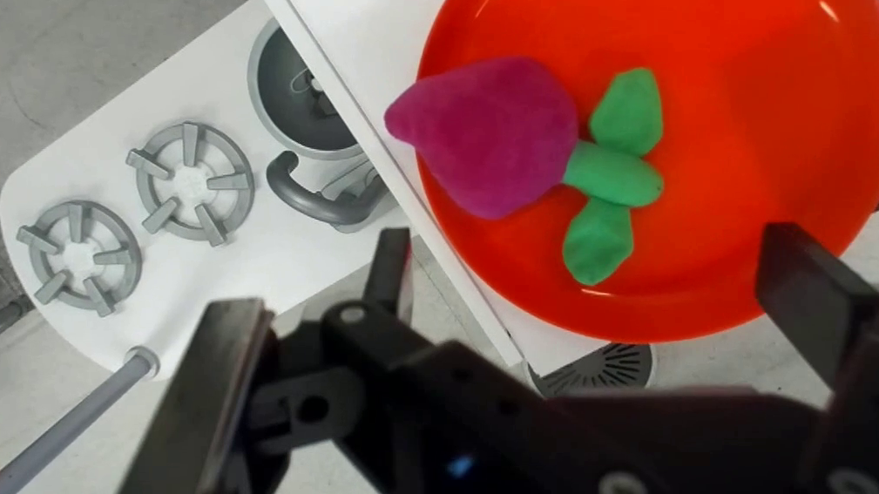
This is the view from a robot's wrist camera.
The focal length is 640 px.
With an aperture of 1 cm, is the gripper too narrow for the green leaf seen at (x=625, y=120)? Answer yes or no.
yes
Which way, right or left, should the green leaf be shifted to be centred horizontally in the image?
left
